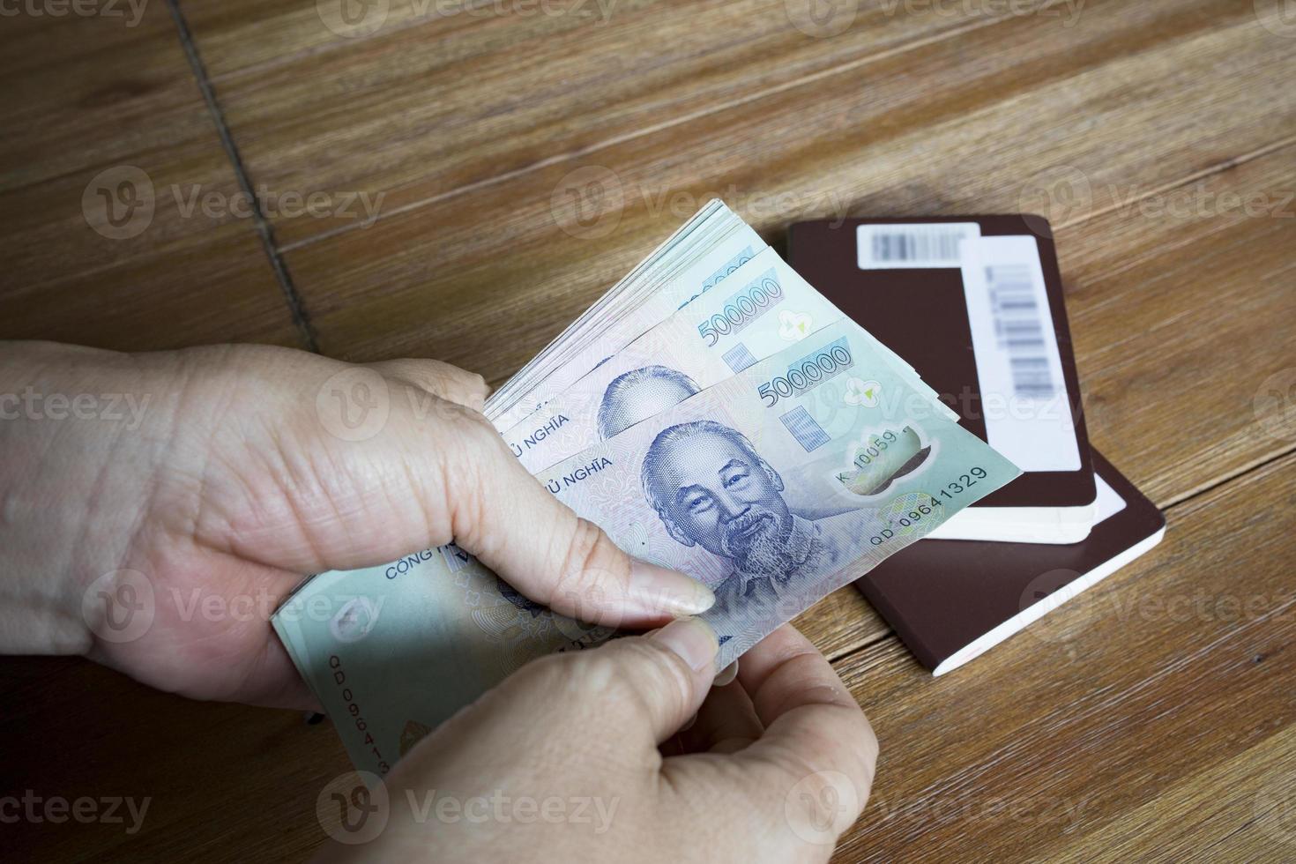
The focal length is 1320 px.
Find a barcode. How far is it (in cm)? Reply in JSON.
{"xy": [1020, 331], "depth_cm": 38.0}
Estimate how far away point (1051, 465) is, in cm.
34.8
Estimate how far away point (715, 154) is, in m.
0.46
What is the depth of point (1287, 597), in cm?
34.0
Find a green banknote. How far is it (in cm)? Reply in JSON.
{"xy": [678, 505], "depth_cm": 34.8}
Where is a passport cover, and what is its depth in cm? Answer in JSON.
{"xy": [946, 329], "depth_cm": 38.3}
